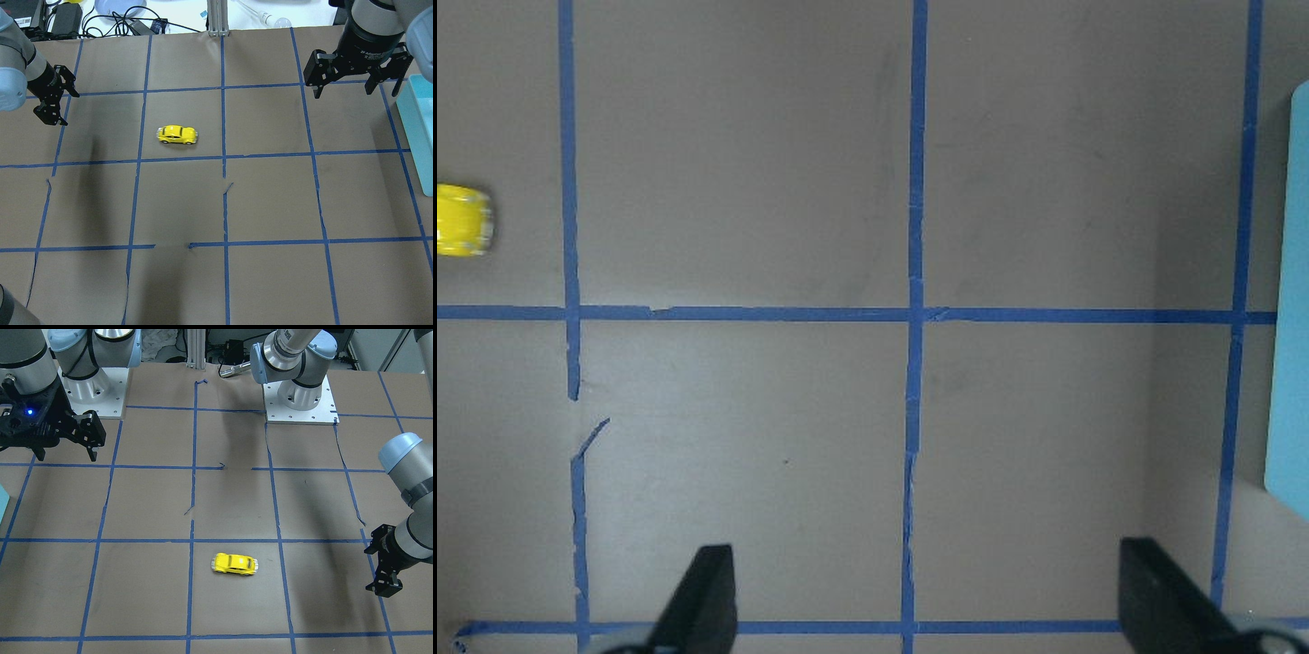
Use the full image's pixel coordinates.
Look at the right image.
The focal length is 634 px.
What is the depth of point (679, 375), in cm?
46.1
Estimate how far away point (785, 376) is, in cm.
46.3
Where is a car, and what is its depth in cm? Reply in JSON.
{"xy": [460, 220], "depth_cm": 42.8}
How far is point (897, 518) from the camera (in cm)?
47.7
